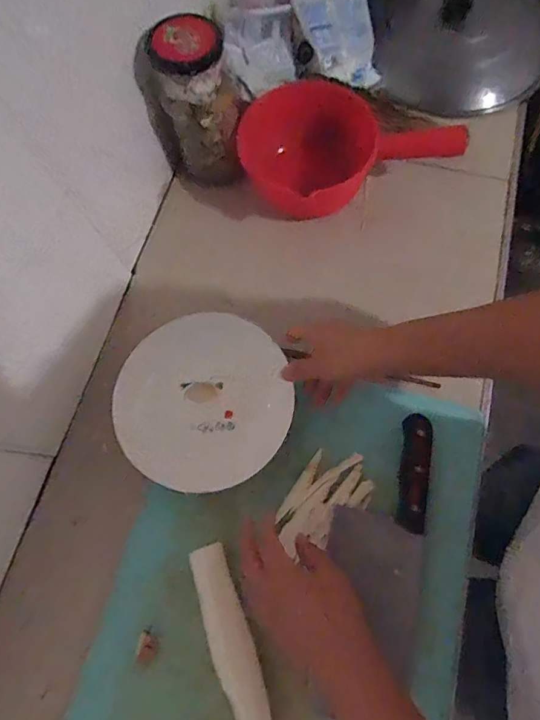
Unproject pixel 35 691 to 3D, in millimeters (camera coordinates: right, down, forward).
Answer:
(-225, 319, 459)

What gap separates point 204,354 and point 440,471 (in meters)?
0.295

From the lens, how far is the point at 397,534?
0.465 m

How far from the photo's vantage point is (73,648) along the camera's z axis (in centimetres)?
48.3

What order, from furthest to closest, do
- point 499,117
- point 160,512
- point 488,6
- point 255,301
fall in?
point 488,6, point 499,117, point 255,301, point 160,512

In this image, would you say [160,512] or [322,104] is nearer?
[160,512]

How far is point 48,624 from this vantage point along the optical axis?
1.614 ft

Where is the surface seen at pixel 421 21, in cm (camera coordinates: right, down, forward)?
(22.1, -49.4, 61.6)

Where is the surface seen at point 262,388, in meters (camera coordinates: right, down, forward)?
(-0.008, 0.033, 0.525)

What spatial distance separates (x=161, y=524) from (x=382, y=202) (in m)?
0.500

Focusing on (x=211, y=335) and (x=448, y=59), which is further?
(x=448, y=59)

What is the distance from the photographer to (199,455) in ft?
1.660

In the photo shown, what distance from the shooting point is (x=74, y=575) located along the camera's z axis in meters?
0.514

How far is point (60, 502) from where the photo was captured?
0.528m

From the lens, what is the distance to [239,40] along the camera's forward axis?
60.1 cm

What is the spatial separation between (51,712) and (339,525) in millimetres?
324

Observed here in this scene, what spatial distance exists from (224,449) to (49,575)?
0.752 feet

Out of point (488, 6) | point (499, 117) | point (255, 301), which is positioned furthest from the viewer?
point (488, 6)

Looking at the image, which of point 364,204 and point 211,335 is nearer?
point 211,335

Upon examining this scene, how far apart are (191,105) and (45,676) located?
619 mm

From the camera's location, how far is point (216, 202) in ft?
2.019

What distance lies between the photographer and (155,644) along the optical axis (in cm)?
45.9

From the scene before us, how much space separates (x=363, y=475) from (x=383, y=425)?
0.060 m
